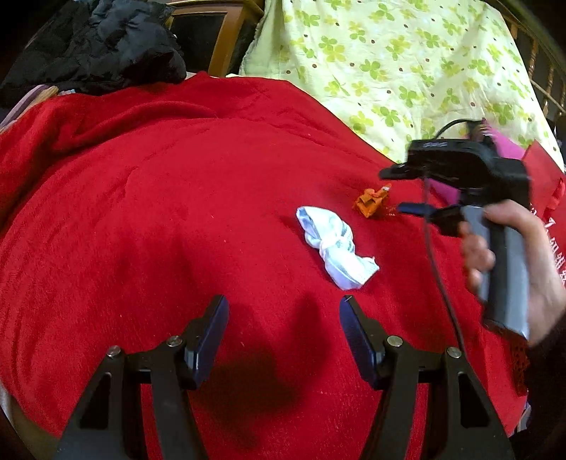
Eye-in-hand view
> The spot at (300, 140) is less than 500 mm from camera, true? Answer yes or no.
yes
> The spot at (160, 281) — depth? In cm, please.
I'd say 12.5 cm.
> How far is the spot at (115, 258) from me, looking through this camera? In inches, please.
Maybe 4.8 in.
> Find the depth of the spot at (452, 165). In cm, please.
Approximately 14.6 cm.
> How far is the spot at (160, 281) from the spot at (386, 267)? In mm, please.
roughly 201 mm
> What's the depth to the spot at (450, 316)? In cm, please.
About 17.3 cm.
